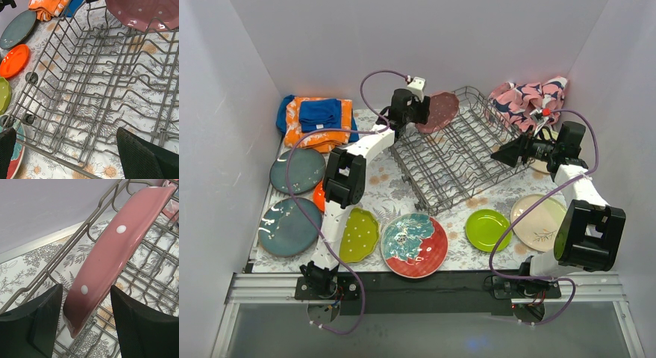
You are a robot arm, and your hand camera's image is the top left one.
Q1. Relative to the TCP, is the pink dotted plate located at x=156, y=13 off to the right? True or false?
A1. true

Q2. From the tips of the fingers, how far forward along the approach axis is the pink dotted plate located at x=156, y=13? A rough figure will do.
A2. Roughly 0.30 m ahead of the tips.

